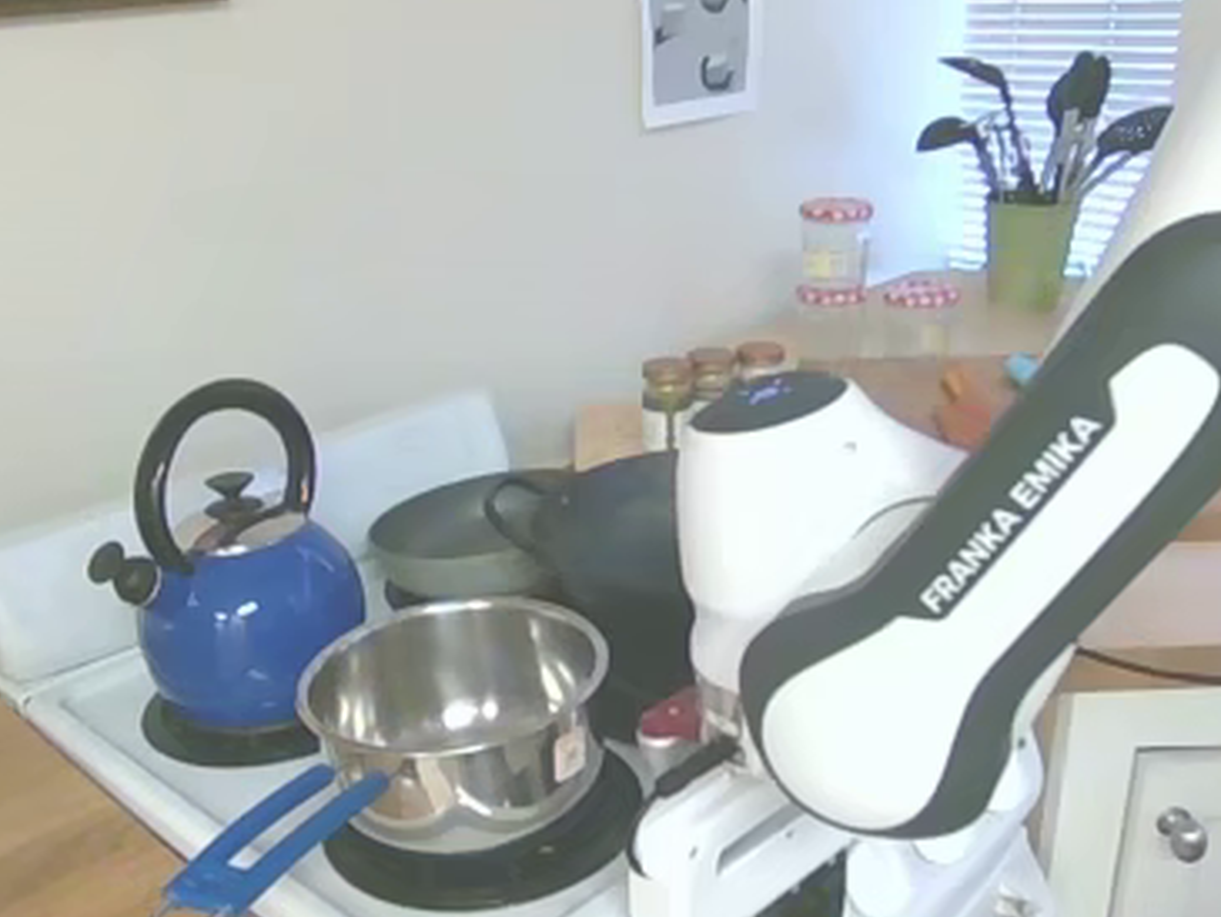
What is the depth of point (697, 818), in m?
0.59
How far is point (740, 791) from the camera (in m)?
0.60
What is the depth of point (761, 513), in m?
0.54
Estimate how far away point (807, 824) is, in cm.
63.7
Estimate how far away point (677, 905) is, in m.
0.59
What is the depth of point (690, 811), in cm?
59.3
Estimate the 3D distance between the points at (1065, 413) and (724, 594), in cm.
20.6
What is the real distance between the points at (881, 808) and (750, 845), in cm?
17.3
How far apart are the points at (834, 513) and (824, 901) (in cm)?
24.5
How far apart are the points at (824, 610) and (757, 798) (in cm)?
18.2
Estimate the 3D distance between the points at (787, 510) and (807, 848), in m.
0.20
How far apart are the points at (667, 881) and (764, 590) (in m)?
0.14
